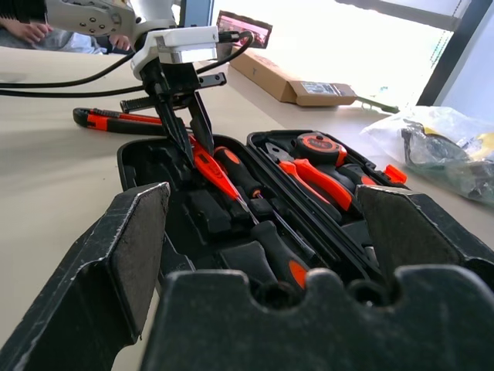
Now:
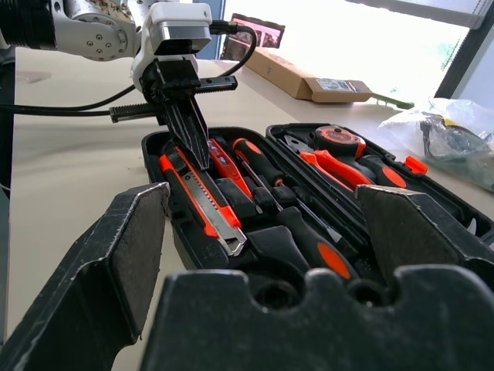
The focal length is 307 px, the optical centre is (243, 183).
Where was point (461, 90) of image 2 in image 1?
[444, 94]
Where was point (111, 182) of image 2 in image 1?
[84, 193]
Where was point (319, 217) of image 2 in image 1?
[295, 231]
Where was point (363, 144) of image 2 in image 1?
[344, 153]
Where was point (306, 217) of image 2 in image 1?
[282, 231]
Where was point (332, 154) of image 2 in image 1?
[312, 163]
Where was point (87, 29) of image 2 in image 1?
moved
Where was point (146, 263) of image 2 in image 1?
on the gripper
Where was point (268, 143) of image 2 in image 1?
[248, 152]
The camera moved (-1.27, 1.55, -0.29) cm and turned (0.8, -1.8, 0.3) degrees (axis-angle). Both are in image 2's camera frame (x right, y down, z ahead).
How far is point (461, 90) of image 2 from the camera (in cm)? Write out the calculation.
Match in image 1: (444, 94)
Lens distortion: small
Corrected for the turn = (444, 94) rotated by (-0.8, 1.8, -0.3) degrees = (457, 96)
Disparity in y = 96 − 90 = 6 px, too small to triangulate
Depth by eye ≈ 88.7 cm
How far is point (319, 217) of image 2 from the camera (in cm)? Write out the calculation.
Match in image 1: (295, 231)
Lens distortion: small
Corrected for the turn = (295, 231) rotated by (-0.8, 1.8, -0.3) degrees = (305, 235)
Disparity in y = 235 − 217 = 18 px
Pixels from centre = 235 − 183 = 52 px
Depth = (focal length × move down − pixels from centre × move ahead) ÷ disparity = (307 × 1.55 − 52 × (-0.29)) ÷ 18 = (475.85 − (-15.08)) ÷ 18 = 490.93 ÷ 18 = 27.3 cm
